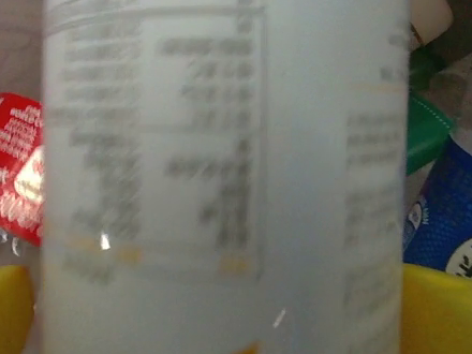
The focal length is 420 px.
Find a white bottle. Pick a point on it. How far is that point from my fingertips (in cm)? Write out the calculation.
Where the fingertips would meet: pixel (205, 286), depth: about 9.3 cm
White bottle: pixel (219, 137), depth: about 5.7 cm
Ahead = object depth - fingertip depth = 5.7 - 9.3 = -3.6 cm
Right of the fingertips: about 0.1 cm
Down from the fingertips: about -3.4 cm
Total distance = sqrt(ahead^2 + right^2 + down^2) = sqrt((-3.6)^2 + 0.1^2 + (-3.4)^2) = 5.0 cm
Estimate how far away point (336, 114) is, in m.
0.061
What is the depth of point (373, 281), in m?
0.068
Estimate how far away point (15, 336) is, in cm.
8.5
